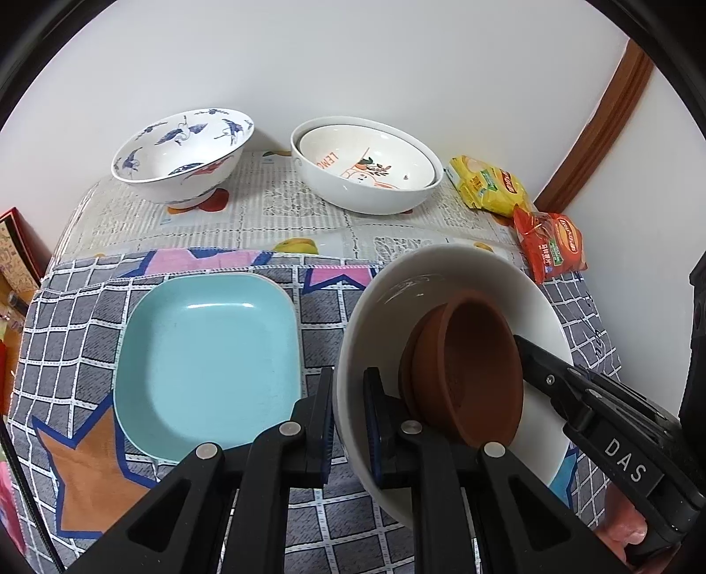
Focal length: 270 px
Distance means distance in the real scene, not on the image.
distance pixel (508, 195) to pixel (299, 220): 35.3 cm.
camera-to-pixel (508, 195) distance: 37.8 cm.
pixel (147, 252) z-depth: 22.6 cm.
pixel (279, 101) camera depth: 29.7 cm.
